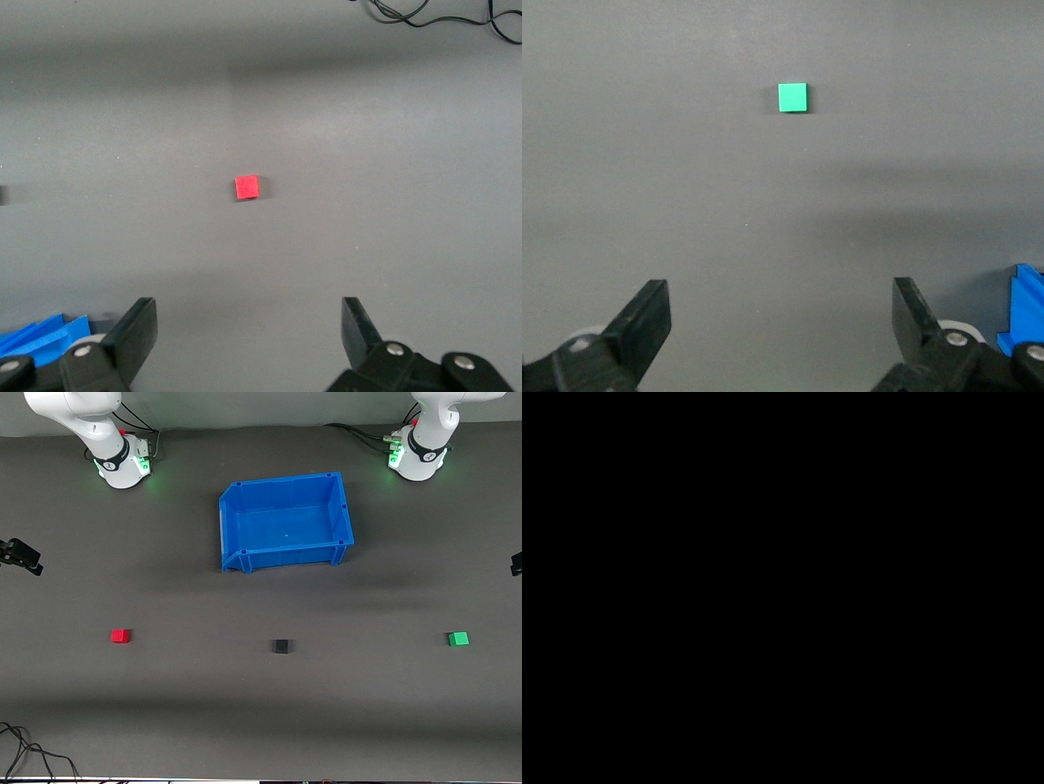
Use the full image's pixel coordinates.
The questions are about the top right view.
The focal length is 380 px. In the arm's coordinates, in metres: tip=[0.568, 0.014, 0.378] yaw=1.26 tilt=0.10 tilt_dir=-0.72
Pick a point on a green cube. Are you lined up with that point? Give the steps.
Green cube: pixel (794, 96)
Spot straight below the gripper: (810, 154)
Gap right in the picture ≈ -0.018 m
Gap up in the picture ≈ 0.082 m
Picture right, in the arm's axes = (cos(yaw), sin(yaw)) = (cos(1.26), sin(1.26)) = (0.306, 0.952)
Picture up, in the arm's axes = (-sin(yaw), cos(yaw)) = (-0.952, 0.306)
Move = gap right × picture right + gap up × picture up = -0.018 × (0.306, 0.952) + 0.082 × (-0.952, 0.306) = (-0.084, 0.008) m
Goal = tip + move = (0.568, 0.014) + (-0.084, 0.008) = (0.484, 0.022) m
Length of the move = √((-0.084)² + 0.008²) = 0.084 m
Lined up (within 0.02 m)? 0.084 ≥ 0.02, so no
